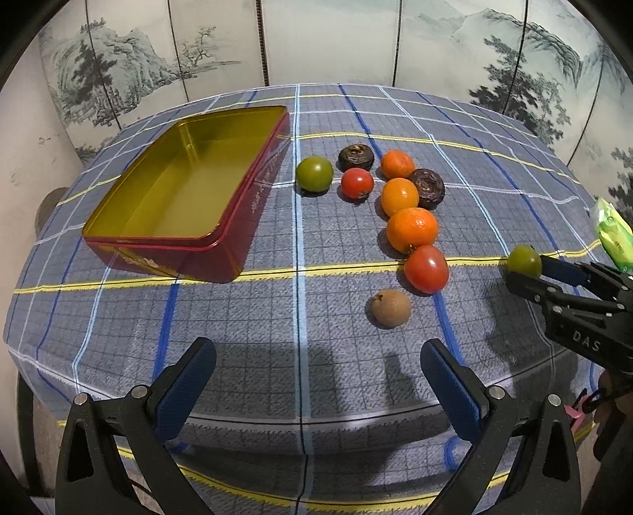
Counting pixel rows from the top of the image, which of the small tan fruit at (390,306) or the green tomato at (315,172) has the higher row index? The small tan fruit
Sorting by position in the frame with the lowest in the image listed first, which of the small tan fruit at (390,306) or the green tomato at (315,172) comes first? The small tan fruit
